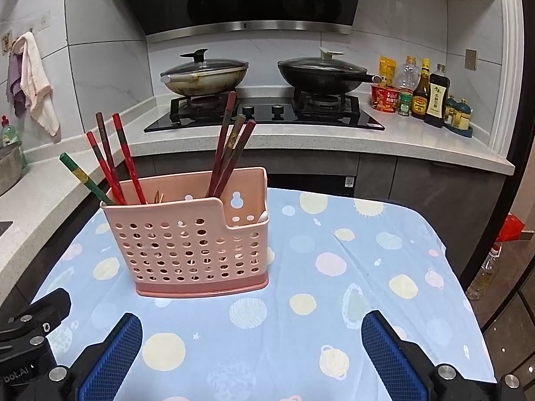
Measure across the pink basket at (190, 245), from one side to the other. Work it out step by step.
True size ≈ 15.8 cm
Opposite edges: (182, 173), (192, 297)
Size in the image = √((192 - 182)² + (297 - 173)²) = 124 px
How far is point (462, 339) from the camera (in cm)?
26.1
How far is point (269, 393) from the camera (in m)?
0.24
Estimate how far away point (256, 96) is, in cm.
109.1
